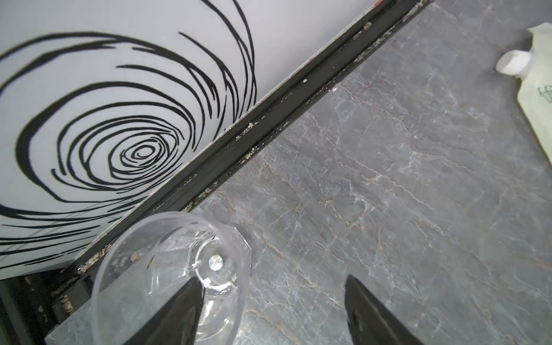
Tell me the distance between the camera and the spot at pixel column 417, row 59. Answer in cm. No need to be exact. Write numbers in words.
Twenty-two centimetres.
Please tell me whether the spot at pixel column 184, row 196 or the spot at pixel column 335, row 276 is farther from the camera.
The spot at pixel column 184, row 196.
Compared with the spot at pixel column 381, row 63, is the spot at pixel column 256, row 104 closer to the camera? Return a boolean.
False
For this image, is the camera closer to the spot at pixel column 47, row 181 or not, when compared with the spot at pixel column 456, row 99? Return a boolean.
True
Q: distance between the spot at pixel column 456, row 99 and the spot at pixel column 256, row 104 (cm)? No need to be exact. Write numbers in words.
Twenty-three centimetres.
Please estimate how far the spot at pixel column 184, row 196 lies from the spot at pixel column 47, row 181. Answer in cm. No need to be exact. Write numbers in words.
Eleven centimetres.
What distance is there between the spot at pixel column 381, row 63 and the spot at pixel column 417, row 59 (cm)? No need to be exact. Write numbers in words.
Four centimetres.
